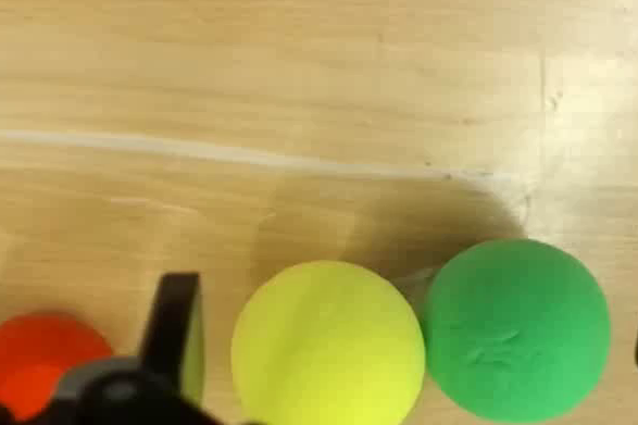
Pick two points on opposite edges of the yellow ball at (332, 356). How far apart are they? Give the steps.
True span ≈ 6.1 cm
Edges: (242, 307), (415, 403)
Span in the image = √((415 − 242)² + (403 − 307)²) = 198 px
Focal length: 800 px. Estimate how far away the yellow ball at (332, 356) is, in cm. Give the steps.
Distance = focal length × true span ÷ span in the image = 800 × 6.1 ÷ 198 = 24.6 cm
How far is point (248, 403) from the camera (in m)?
0.244
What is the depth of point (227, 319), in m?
0.276
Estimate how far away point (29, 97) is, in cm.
24.1
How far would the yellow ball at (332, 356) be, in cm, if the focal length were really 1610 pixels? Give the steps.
Distance = focal length × true span ÷ span in the image = 1610 × 6.1 ÷ 198 = 49.6 cm
